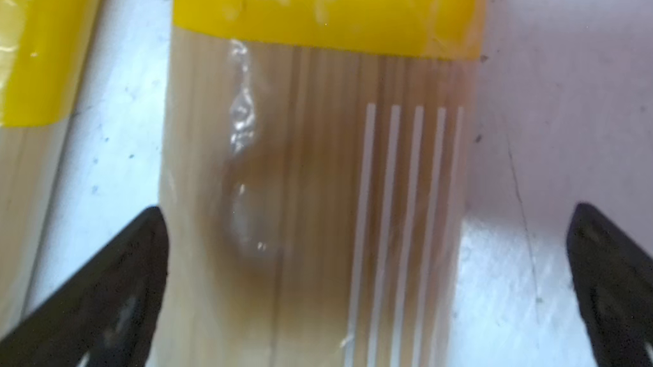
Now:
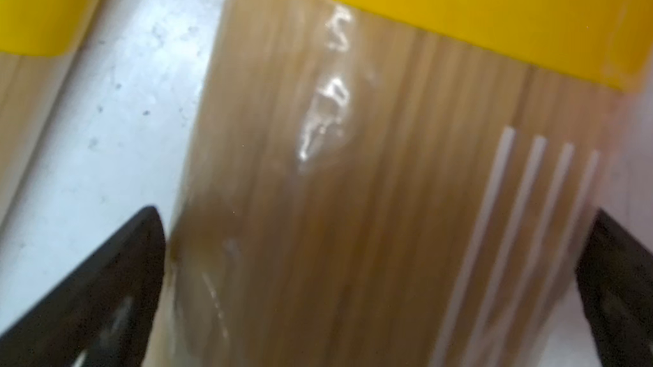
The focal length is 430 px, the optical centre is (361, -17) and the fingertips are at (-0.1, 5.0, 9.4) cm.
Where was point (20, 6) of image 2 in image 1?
[20, 90]
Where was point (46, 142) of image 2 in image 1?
[57, 195]
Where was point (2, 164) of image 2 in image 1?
[24, 215]
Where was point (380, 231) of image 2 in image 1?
[295, 200]
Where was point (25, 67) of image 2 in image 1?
[29, 135]
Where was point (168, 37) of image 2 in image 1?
[138, 93]
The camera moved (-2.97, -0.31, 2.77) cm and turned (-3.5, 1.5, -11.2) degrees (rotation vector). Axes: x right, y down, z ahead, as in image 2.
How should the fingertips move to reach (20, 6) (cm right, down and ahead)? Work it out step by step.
Match in image 1: (20, 90)
Lens distortion: small
Without the rotation = (20, 90) rotated by (3.5, -1.5, 11.2) degrees = (-8, -5)
Shift in x = -8 - 20 = -28 px
Pixels from centre = -8 - 361 = -369 px
Depth = (focal length * move right - pixels from centre * move ahead) / shift = (430 * (-2.97) - (-369) * 2.77) / (-28) = (-1277.1 - (-1022.13)) / (-28) = -254.97 / (-28) = 9.1 cm
Right of the camera = (x - centre x) * depth / focal length = (20 - 361) * 9.1 / 430 = -7.2 cm
Down from the camera = (y - centre y) * depth / focal length = (6 - (-17)) * 9.1 / 430 = 0.5 cm
From the fingertips = (right, down, depth) - fingertips = (-7.2, 0.5, 9.1) - (-0.1, 5.0, 9.4) = (-7.1, -4.5, -0.3) cm
Would closing now pinch that exact spot? no
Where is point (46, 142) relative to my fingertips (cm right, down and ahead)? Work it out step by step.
Match in image 1: (57, 195)
Lens distortion: small, but non-square pixels can throw off triangulation
Depth by eye: about 11.2 cm
Right of the camera: about -8.2 cm
Down from the camera: about 3.9 cm
From the fingertips = (right, down, depth) - fingertips = (-8.2, 3.9, 11.2) - (-0.1, 5.0, 9.4) = (-8.1, -1.1, 1.8) cm
Would closing now pinch that exact spot? no
